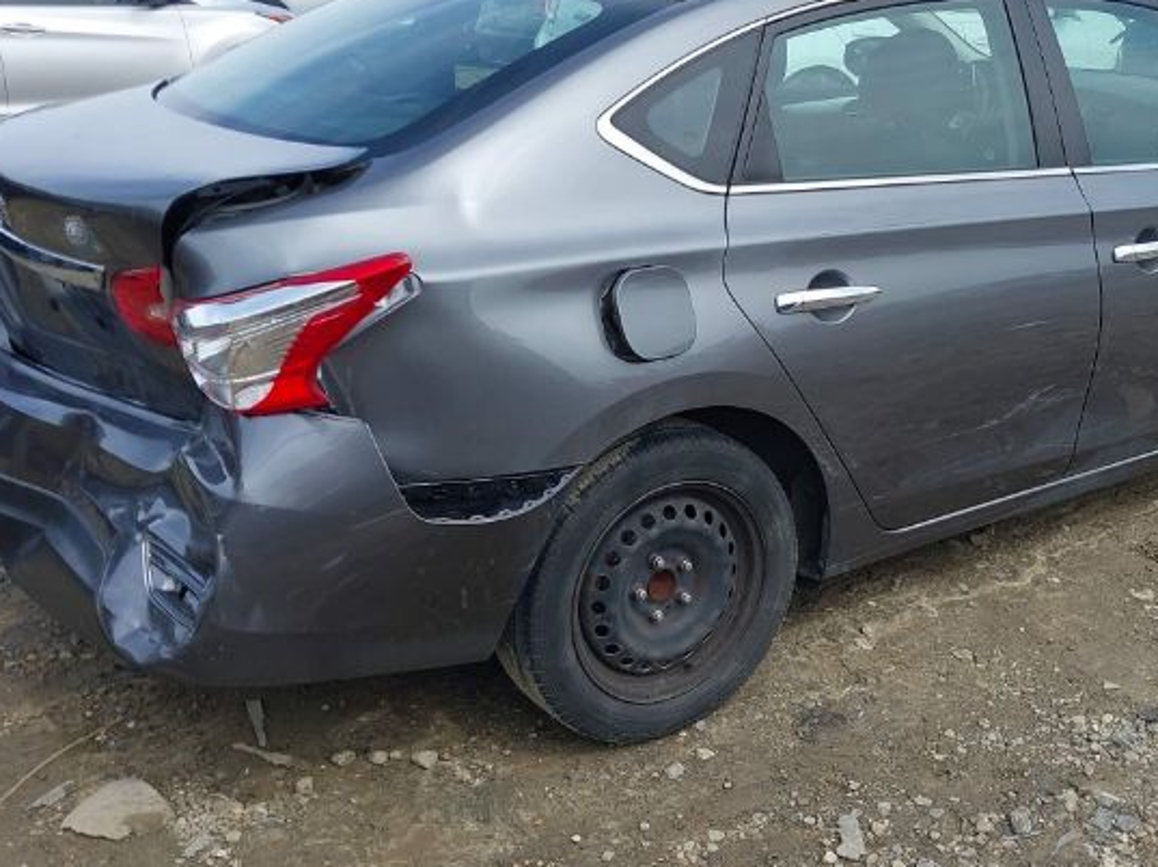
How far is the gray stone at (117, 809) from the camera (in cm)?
289.8
